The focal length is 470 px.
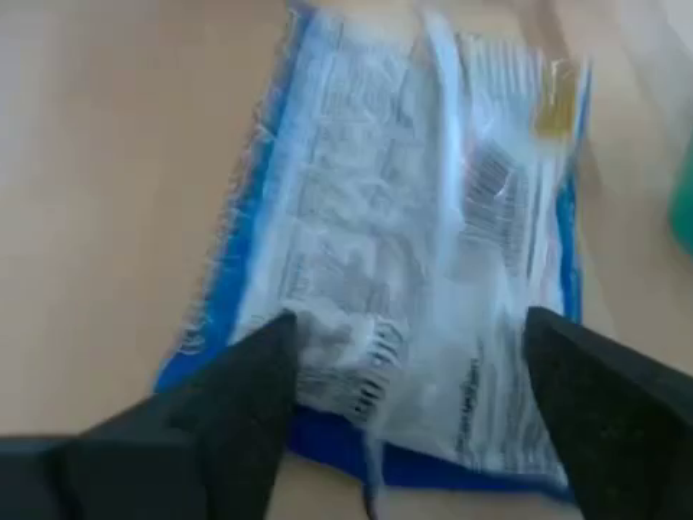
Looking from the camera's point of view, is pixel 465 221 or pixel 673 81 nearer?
pixel 465 221

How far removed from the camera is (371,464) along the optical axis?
11.9cm

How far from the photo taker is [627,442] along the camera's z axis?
0.069 metres

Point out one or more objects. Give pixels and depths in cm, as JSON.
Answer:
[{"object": "blue plastic packet", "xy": [409, 247], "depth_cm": 13.2}]

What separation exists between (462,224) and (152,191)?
0.340 ft

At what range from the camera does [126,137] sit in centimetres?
17.2

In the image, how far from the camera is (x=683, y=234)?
15.3cm

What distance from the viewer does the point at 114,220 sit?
15.5 centimetres

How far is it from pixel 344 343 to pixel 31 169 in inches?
5.01

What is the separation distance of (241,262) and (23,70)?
0.422 ft

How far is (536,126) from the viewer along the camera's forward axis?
16.1 centimetres

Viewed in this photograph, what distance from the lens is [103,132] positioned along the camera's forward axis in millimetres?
172

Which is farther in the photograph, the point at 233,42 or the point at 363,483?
the point at 233,42

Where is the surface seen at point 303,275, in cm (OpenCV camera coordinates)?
(-1.1, 0.4, 12.9)

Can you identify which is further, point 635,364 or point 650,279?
point 650,279

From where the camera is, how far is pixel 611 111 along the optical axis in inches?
7.68

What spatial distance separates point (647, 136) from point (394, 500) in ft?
0.578

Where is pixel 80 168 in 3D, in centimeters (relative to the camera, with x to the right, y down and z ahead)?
(-9.1, -3.1, 16.4)
